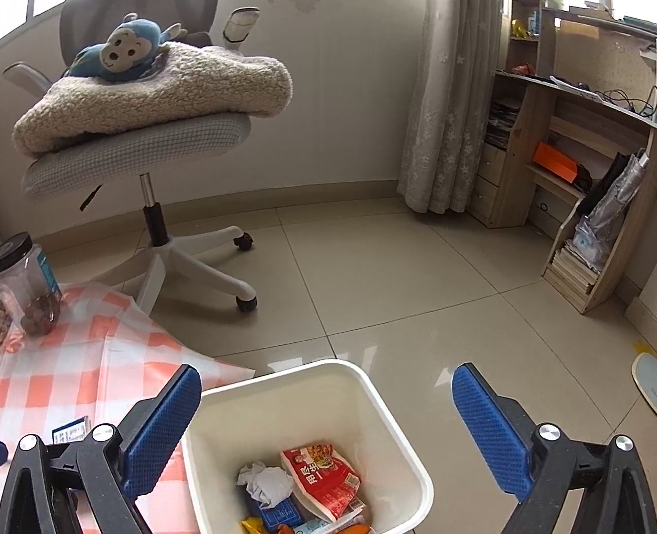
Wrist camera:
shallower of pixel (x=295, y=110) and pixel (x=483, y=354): Pixel (x=483, y=354).
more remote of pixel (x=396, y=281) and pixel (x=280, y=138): Pixel (x=280, y=138).
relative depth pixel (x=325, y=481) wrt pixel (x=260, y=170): -83.8 centimeters.
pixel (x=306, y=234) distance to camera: 115.2 centimeters.
